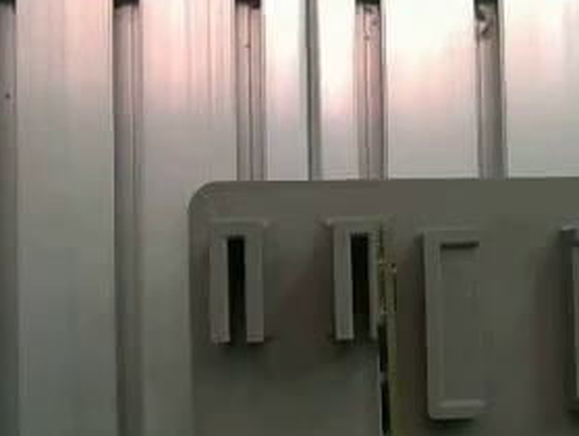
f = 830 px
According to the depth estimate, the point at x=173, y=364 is 26 centimeters from the camera.
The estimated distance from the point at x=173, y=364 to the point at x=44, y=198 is 7 centimeters.
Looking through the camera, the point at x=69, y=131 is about 27 centimeters away.
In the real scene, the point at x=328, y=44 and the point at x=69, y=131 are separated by 9 centimeters, point to point.
